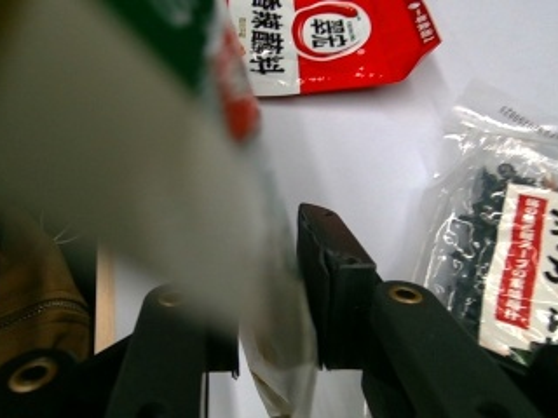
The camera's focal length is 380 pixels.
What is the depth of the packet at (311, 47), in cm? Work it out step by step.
Actual size ≈ 14.0 cm
Endpoints: (243, 47), (433, 47)
Apparent size = 433 - 243 = 190 px
Depth = focal length × actual size / apparent size = 380 × 14.0 / 190 = 28.0 cm
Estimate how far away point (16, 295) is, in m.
0.224
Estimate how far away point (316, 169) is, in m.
0.250
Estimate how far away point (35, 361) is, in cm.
6.1
